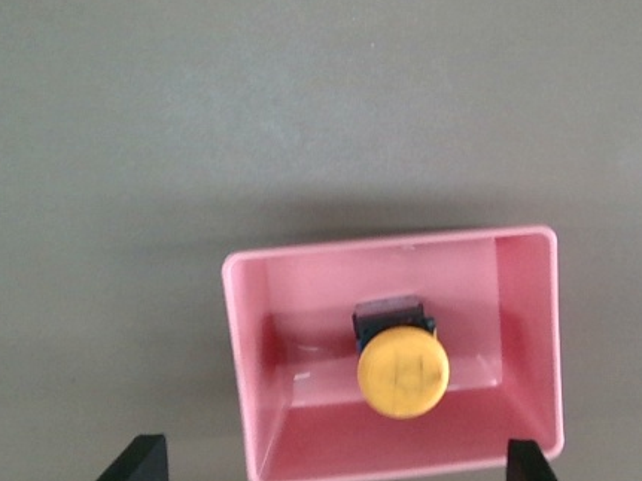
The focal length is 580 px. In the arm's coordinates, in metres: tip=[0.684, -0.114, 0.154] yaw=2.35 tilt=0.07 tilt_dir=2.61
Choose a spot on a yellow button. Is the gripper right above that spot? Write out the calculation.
Yellow button: pixel (404, 364)
Going straight down, the gripper lands at: (338, 325)
Gap right in the picture ≈ 0.027 m
Gap up in the picture ≈ 0.002 m
Picture right, in the arm's axes = (cos(yaw), sin(yaw)) = (cos(2.35), sin(2.35)) = (-0.703, 0.711)
Picture up, in the arm's axes = (-sin(yaw), cos(yaw)) = (-0.711, -0.703)
Move = gap right · picture right + gap up · picture up = 0.027 · (-0.703, 0.711) + 0.002 · (-0.711, -0.703) = (-0.020, 0.018) m
Target = tip + move = (0.684, -0.114) + (-0.020, 0.018) = (0.664, -0.096) m
Distance to move = √((-0.020)² + 0.018²) = 0.027 m
Lined up (within 0.02 m)? 0.027 ≥ 0.02, so no
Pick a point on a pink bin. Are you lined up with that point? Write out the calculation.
Pink bin: pixel (484, 282)
Going straight down, the gripper lands at: (338, 325)
Gap right in the picture ≈ 0.082 m
Gap up in the picture ≈ 0.022 m
Picture right, in the arm's axes = (cos(yaw), sin(yaw)) = (cos(2.35), sin(2.35)) = (-0.703, 0.711)
Picture up, in the arm's axes = (-sin(yaw), cos(yaw)) = (-0.711, -0.703)
Move = gap right · picture right + gap up · picture up = 0.082 · (-0.703, 0.711) + 0.022 · (-0.711, -0.703) = (-0.073, 0.043) m
Target = tip + move = (0.684, -0.114) + (-0.073, 0.043) = (0.611, -0.071) m
Distance to move = √((-0.073)² + 0.043²) = 0.085 m
Lined up (within 0.02 m)? 0.085 ≥ 0.02, so no
